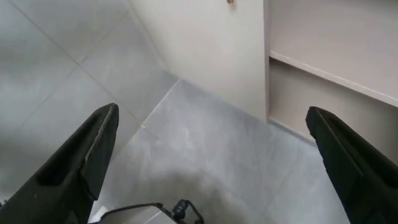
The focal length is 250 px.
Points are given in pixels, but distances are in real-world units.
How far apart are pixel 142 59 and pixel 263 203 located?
0.590 metres

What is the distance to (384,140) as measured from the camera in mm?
587

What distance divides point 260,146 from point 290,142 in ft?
0.306

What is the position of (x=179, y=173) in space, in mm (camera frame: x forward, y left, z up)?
(845, 69, -214)

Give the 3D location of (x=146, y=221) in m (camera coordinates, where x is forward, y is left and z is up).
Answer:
(0.606, 0.133, -0.276)

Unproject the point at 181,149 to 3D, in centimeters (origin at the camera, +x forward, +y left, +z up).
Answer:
(88.3, 6.1, -13.6)

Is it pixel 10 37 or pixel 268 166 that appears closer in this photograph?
pixel 10 37

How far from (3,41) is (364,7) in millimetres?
724

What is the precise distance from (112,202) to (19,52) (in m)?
0.578

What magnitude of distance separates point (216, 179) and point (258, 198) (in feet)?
0.469

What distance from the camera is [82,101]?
0.735 m

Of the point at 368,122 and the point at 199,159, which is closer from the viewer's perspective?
the point at 368,122

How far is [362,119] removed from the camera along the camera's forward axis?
2.040 ft

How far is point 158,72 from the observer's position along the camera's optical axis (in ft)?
2.989

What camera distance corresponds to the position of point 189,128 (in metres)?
0.913

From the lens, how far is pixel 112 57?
2.417 ft

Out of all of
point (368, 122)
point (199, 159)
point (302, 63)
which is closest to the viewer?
point (302, 63)

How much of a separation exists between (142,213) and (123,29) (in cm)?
50.9

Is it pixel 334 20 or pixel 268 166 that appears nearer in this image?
pixel 334 20

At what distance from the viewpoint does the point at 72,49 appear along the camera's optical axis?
634 millimetres

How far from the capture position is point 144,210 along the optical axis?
24.32 inches

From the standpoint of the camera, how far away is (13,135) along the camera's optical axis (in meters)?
0.633

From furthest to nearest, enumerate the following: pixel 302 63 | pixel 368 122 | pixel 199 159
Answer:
pixel 199 159 → pixel 368 122 → pixel 302 63
